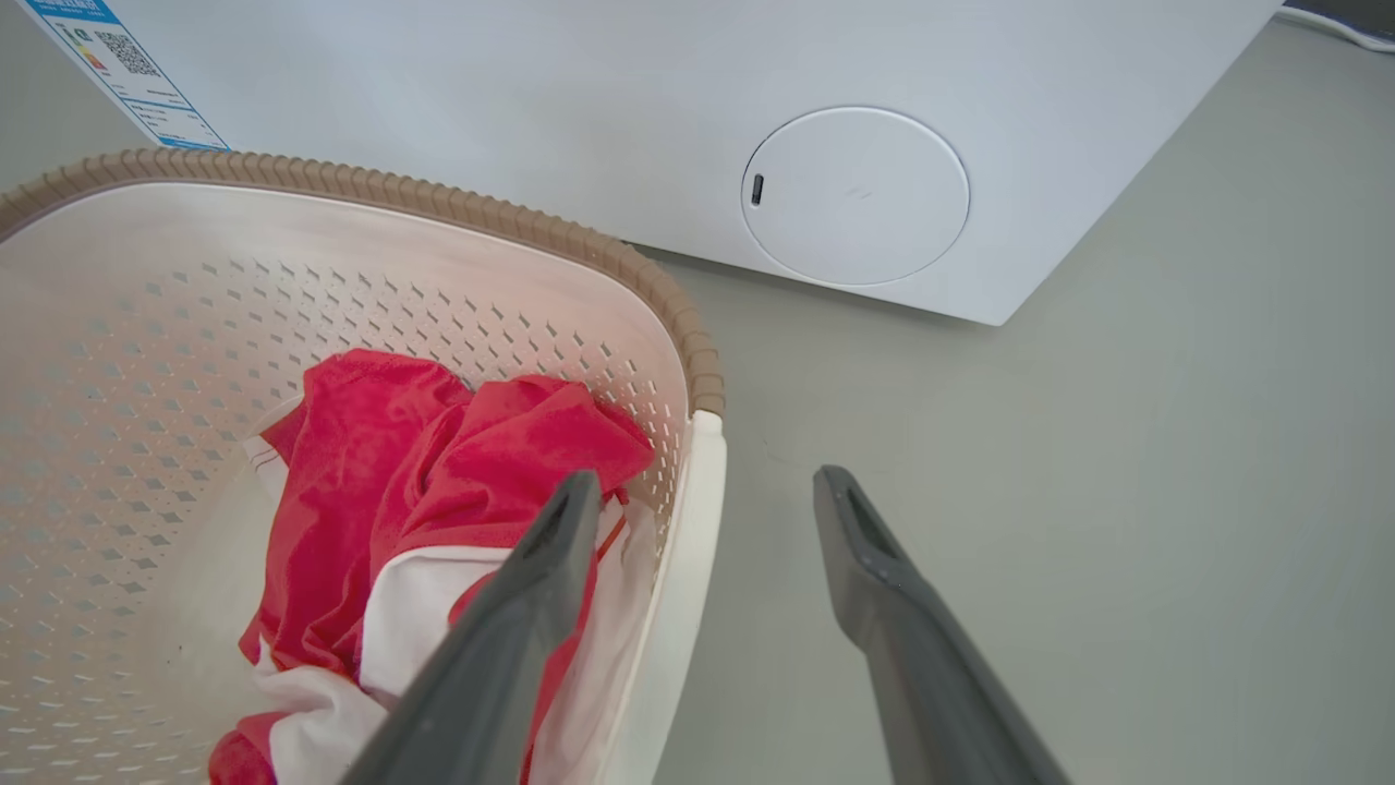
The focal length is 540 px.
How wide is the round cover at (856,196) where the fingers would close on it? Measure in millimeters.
The round cover at (856,196) measures 98 millimeters across.

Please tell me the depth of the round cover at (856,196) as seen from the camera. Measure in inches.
The round cover at (856,196) appears at a camera distance of 9.4 inches.

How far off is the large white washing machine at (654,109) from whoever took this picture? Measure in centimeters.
The distance between the lens and the large white washing machine at (654,109) is 22.7 centimeters.

